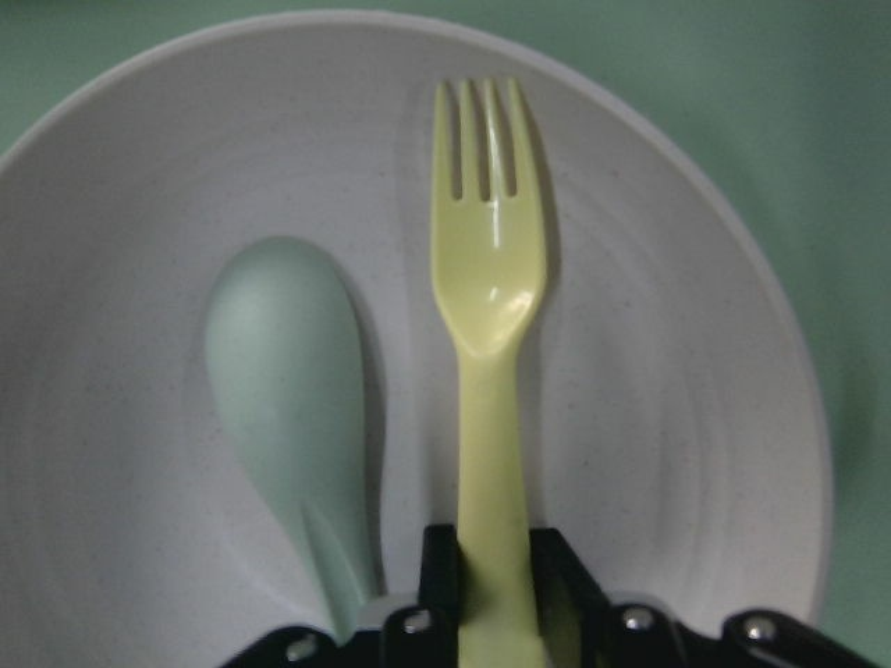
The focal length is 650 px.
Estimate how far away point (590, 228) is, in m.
0.14
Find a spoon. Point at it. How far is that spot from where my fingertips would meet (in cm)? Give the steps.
Where the fingertips would meet: at (496, 568), depth ≈ 16.0 cm
Spoon: at (283, 354), depth ≈ 13.9 cm
Forward = object depth - fingertip depth = 13.9 - 16.0 = -2.1 cm
Right of the fingertips ≈ -4.7 cm
Down from the fingertips ≈ -5.4 cm
Total distance = sqrt(forward^2 + right^2 + down^2) = sqrt((-2.1)^2 + (-4.7)^2 + (-5.4)^2) = 7.5 cm
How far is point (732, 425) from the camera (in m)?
0.14
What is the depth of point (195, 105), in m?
0.13
